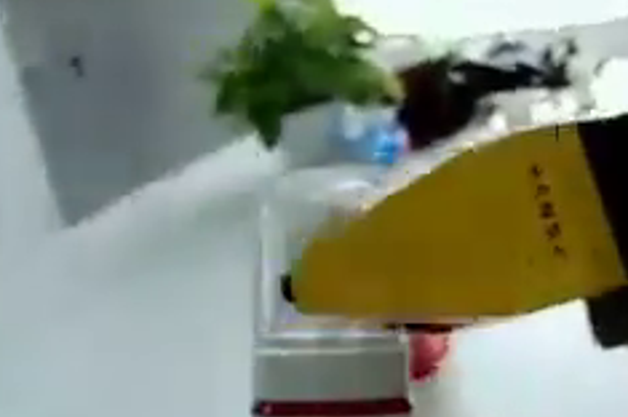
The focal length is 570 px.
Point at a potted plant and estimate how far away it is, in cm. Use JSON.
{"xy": [297, 62], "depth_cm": 93.9}
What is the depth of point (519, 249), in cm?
7.2
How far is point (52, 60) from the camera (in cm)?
296.7
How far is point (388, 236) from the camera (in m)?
0.075
